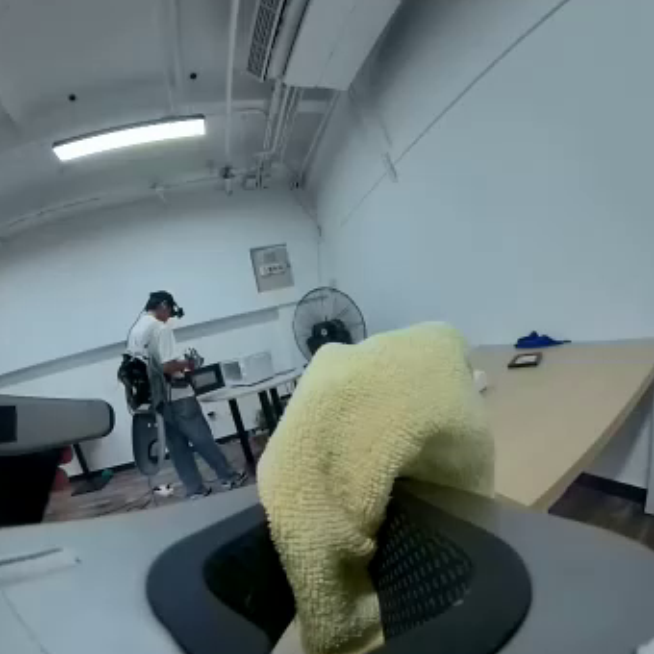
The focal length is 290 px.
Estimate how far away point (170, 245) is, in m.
3.01
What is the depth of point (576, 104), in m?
0.79
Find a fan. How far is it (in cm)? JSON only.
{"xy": [324, 318], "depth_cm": 280.3}
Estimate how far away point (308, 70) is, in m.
1.60
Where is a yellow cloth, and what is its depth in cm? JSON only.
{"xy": [389, 406], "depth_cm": 8.6}
